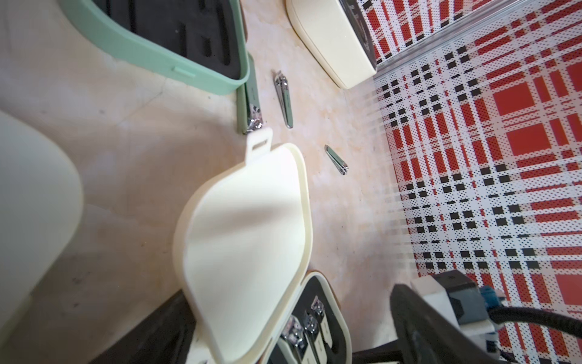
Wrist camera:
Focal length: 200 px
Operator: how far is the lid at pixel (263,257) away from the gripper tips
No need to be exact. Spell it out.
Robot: five centimetres
